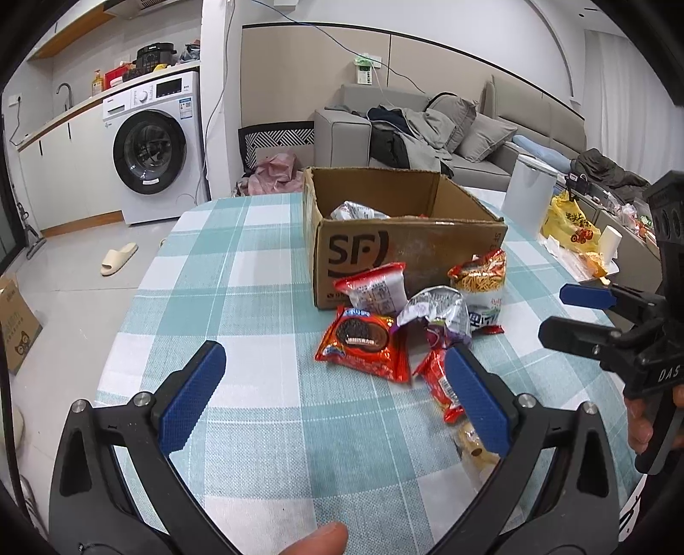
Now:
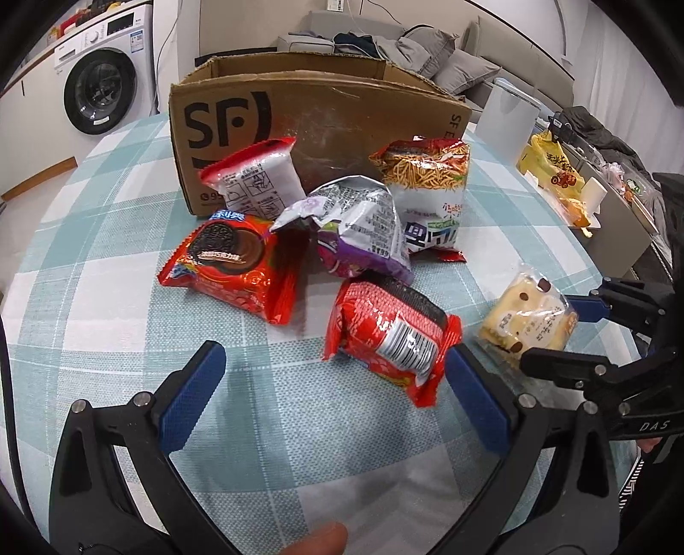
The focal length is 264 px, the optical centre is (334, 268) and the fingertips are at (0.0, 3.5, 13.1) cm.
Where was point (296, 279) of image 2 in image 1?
[404, 352]
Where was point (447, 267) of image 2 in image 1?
[492, 337]
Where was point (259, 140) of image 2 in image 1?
[380, 263]
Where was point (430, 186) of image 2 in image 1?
[484, 290]
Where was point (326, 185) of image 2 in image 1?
[422, 292]
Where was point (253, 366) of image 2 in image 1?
[384, 408]
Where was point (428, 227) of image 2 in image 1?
[482, 314]
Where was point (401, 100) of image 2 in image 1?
[465, 231]
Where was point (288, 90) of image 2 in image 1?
[400, 230]
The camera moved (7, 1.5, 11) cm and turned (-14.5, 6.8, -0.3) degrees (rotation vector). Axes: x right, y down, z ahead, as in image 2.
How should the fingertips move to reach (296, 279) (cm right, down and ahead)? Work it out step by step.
Same point in image 1: (404, 352)
Lens distortion: too large to triangulate
Depth ≈ 18.3 cm
Right of the camera = (x − centre x) × depth / focal length = (296 − 334) × 18.3 / 264 = -2.6 cm
Down from the camera = (y − centre y) × depth / focal length = (279 − 268) × 18.3 / 264 = 0.8 cm
Offset = (right, down, depth) − fingertips = (-2.6, 0.8, 18.3) − (0.0, 3.5, 13.1) = (-2.6, -2.7, 5.2) cm
Between the fingers? no
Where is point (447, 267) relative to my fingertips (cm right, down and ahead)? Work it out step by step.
Same point in image 1: (492, 337)
Lens distortion: too large to triangulate
Depth ≈ 22.9 cm
Right of the camera ≈ 10.4 cm
Down from the camera ≈ -0.1 cm
Offset = (right, down, depth) − fingertips = (10.4, -0.1, 22.9) − (0.0, 3.5, 13.1) = (10.4, -3.6, 9.8) cm
Between the fingers? no
